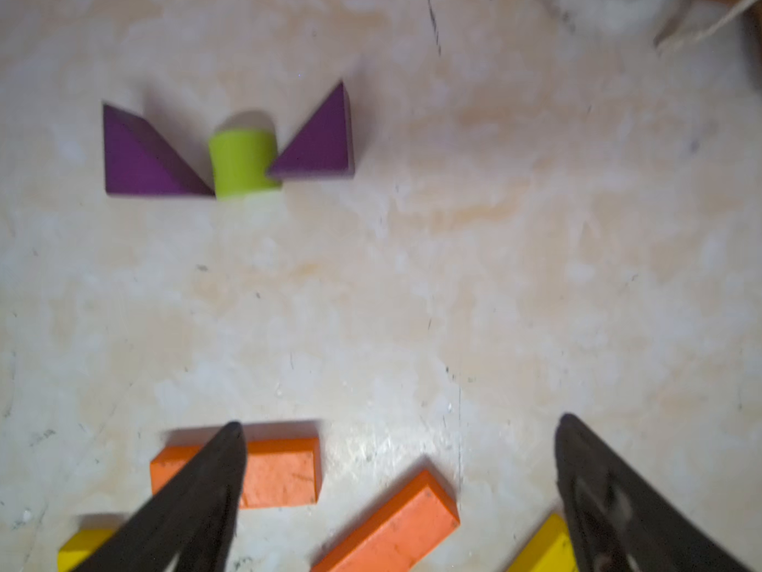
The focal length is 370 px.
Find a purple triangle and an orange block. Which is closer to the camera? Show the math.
Purple triangle: at (317, 156), depth ~ 18.1 cm
Orange block: at (416, 520), depth ~ 20.3 cm
Comparison: 18.1 < 20.3
Closer: purple triangle
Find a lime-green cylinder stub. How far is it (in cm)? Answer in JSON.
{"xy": [244, 149], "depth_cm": 19.4}
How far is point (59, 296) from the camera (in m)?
0.21
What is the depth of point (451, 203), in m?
0.21
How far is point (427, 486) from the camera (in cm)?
20.5
